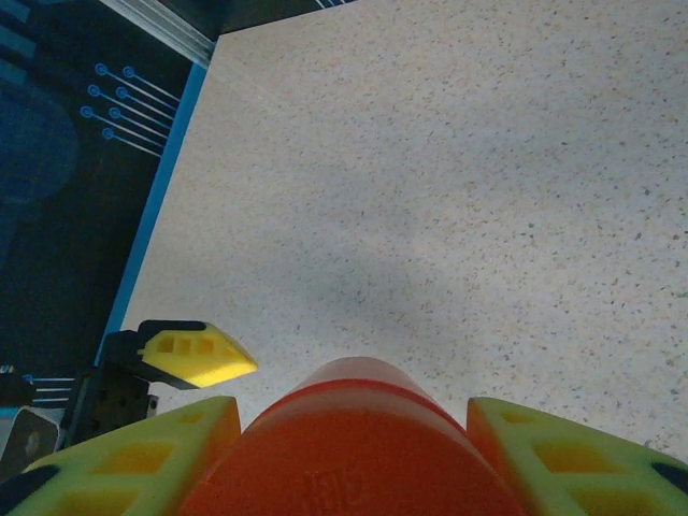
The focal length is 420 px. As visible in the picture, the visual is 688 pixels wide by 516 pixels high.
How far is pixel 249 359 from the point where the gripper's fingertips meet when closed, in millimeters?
165

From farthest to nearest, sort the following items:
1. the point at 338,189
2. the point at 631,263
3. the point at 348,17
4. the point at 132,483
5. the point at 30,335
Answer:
the point at 30,335 > the point at 348,17 > the point at 338,189 > the point at 631,263 > the point at 132,483

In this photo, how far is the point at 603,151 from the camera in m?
0.313

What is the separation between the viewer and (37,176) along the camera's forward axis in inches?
25.28

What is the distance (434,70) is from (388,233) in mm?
175

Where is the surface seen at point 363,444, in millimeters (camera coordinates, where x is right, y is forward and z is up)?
(3, 63, -27)

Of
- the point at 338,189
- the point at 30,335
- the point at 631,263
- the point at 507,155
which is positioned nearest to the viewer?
the point at 631,263

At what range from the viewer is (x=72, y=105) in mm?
658

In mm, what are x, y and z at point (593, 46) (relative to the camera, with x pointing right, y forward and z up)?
(200, 335, 173)

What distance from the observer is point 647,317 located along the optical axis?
0.901 ft

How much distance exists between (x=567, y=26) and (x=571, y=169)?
13.1 cm

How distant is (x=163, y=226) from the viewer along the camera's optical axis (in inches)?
27.40

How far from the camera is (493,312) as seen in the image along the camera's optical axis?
0.336 meters

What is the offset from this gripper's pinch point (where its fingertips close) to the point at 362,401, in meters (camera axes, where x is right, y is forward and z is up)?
(0.001, -0.024, 0.012)

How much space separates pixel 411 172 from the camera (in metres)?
0.416

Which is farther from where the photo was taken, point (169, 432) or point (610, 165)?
point (610, 165)

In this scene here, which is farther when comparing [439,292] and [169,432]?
[439,292]

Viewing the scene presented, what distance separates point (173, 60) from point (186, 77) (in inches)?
1.39

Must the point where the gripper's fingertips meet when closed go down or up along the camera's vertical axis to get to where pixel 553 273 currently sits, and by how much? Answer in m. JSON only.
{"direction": "up", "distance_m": 0.026}

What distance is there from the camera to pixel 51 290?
688 mm

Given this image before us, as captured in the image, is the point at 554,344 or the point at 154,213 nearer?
the point at 554,344

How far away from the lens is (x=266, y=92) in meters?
0.602

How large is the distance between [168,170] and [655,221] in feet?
2.343

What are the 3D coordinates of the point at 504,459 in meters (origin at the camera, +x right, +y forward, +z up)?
(0.026, 0.069, -0.033)

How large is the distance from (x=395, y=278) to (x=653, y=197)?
0.686 feet

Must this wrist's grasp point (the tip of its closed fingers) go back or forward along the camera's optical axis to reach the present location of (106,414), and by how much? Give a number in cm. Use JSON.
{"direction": "forward", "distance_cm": 14.0}

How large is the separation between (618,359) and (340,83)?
1.349 feet
